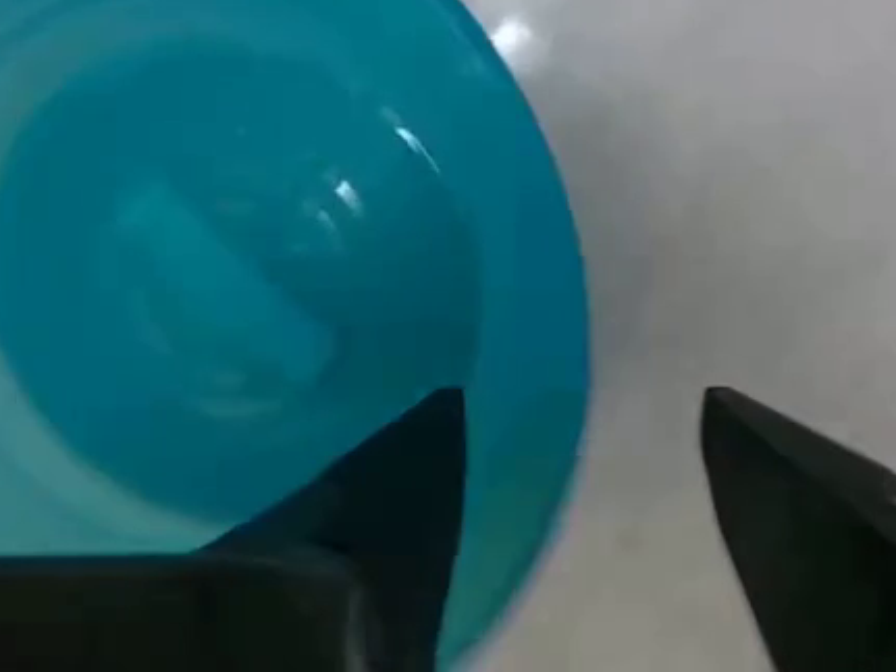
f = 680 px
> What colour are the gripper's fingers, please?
Black
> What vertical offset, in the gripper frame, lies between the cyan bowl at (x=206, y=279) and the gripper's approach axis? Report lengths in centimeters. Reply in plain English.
In the eye-in-hand camera, the up/down gap between the gripper's aim and the cyan bowl at (x=206, y=279) is 1.6 centimeters up.
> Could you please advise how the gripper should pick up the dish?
Pinch its rim gently and keep it level.
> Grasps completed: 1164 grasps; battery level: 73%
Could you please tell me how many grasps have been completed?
1164 grasps
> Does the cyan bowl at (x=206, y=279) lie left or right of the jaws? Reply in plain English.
To center on the cyan bowl at (x=206, y=279), the arm must translate left.
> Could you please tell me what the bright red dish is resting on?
The dish is blue-green, on a pale surface.
